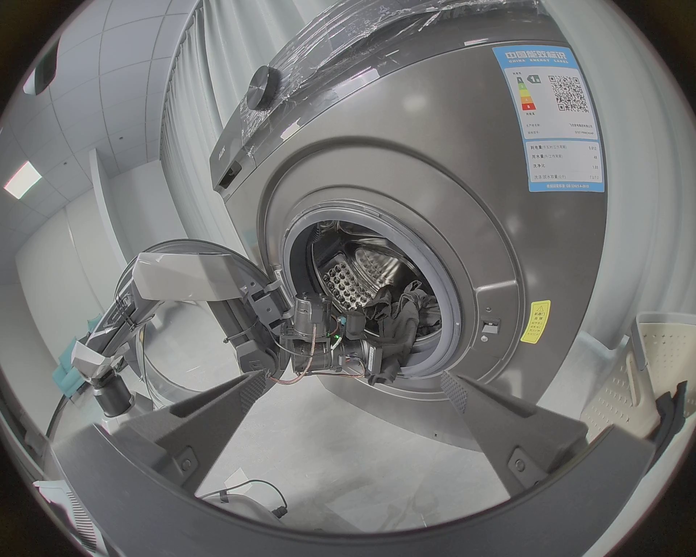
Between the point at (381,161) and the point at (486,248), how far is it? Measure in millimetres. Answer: 122
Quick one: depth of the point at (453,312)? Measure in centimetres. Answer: 19.2
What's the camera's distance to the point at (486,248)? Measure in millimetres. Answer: 141
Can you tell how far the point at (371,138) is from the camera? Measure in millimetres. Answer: 145
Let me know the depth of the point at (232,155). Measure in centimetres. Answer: 25.4
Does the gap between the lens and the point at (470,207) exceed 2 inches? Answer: yes
